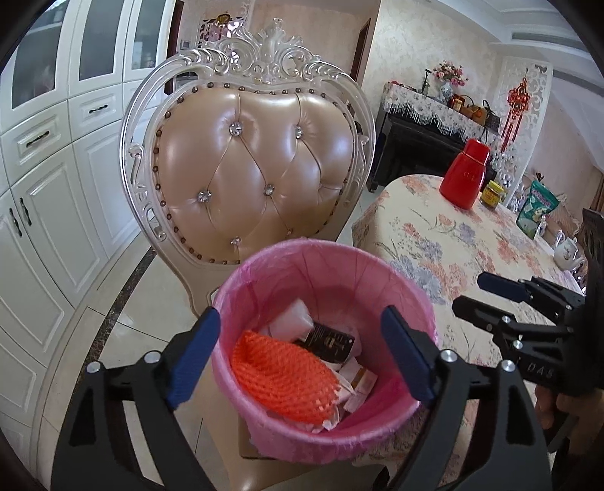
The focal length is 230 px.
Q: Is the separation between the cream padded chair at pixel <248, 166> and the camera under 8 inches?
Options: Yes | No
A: No
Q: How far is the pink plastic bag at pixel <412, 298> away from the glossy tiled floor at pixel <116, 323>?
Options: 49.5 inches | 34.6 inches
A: 49.5 inches
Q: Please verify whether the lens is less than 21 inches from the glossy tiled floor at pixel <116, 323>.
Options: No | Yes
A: No
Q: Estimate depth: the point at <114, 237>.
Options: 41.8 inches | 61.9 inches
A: 41.8 inches
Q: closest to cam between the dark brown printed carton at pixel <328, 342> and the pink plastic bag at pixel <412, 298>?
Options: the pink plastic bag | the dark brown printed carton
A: the pink plastic bag
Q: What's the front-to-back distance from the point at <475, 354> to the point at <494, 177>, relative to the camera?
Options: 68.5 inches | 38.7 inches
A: 68.5 inches
